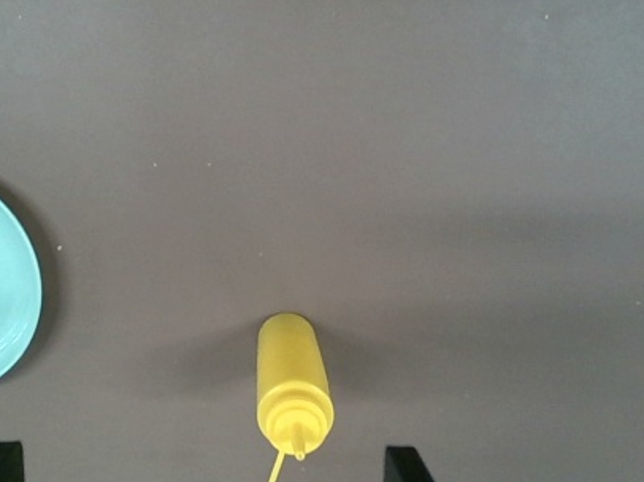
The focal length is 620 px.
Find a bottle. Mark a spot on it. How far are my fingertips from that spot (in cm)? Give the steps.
Where the fingertips would meet: pixel (209, 459), depth ≈ 16.4 cm
Bottle: pixel (292, 387), depth ≈ 38.3 cm
Ahead = object depth − fingertip depth = 38.3 − 16.4 = 21.9 cm
Right of the fingertips ≈ 3.7 cm
Down from the fingertips ≈ 3.5 cm
Straight-line distance = √(ahead² + right² + down²) = √(21.9² + 3.7² + 3.5²) = 22.5 cm
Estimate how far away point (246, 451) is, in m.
0.541
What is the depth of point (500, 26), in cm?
45.7
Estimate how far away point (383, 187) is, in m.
0.486
